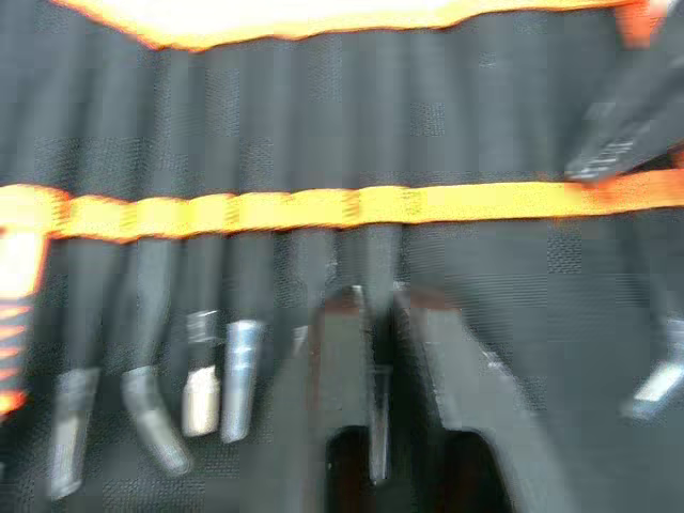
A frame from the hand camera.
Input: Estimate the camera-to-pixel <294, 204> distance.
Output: 113 millimeters.
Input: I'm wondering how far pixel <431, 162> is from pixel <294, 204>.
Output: 38 millimeters.
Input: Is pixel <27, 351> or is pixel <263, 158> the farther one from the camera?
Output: Pixel <263, 158>.
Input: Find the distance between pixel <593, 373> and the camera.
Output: 95 millimeters.
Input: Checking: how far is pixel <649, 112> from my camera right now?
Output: 91 millimeters.
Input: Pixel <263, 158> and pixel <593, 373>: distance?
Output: 100 millimeters.
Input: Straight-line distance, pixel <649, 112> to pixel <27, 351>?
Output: 151 millimeters.
